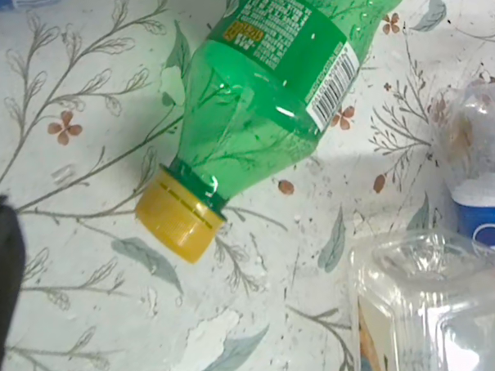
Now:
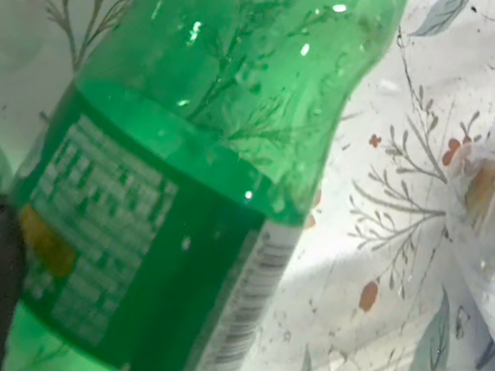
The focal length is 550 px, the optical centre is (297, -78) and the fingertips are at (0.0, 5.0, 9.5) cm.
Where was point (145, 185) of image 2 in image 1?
[296, 9]
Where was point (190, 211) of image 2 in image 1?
[315, 22]
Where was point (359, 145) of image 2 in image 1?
[378, 87]
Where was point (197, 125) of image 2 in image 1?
out of view
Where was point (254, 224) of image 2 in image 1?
[341, 40]
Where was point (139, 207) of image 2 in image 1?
[293, 17]
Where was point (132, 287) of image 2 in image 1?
[289, 48]
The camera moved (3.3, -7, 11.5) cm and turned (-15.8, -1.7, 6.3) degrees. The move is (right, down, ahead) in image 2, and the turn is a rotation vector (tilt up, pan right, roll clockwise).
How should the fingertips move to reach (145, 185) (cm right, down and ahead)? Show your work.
Same point in image 1: (296, 9)
Lens distortion: small
Corrected for the turn = (296, 9) rotated by (15.8, 1.7, -6.3) degrees = (314, -145)
Disparity in y = -145 - 185 = -330 px
Pixels from centre = -145 - (-78) = -67 px
Depth = (focal length · move down - pixels from centre · move ahead) / disparity = (550 · (-7) - (-67) · 11.5) / (-330) = (-3850 - (-770.5)) / (-330) = -3079.5 / (-330) = 9.3 cm
Right of the camera ≈ -2.6 cm
Down from the camera ≈ 4.2 cm
From the fingertips = (right, down, depth) - fingertips = (-2.6, 4.2, 9.3) - (0.0, 5.0, 9.5) = (-2.6, -0.8, -0.2) cm
Between the fingers? maybe
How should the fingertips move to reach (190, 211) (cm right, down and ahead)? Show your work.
Same point in image 1: (315, 22)
Lens distortion: small
Corrected for the turn = (315, 22) rotated by (15.8, 1.7, -6.3) degrees = (334, -134)
Disparity in y = -134 - 211 = -345 px
Pixels from centre = -134 - (-78) = -56 px
Depth = (focal length · move down - pixels from centre · move ahead) / disparity = (550 · (-7) - (-56) · 11.5) / (-345) = (-3850 - (-644)) / (-345) = -3206 / (-345) = 9.3 cm
Right of the camera ≈ -1.8 cm
Down from the camera ≈ 4.6 cm
From the fingertips = (right, down, depth) - fingertips = (-1.8, 4.6, 9.3) - (0.0, 5.0, 9.5) = (-1.8, -0.4, -0.2) cm
Between the fingers? yes
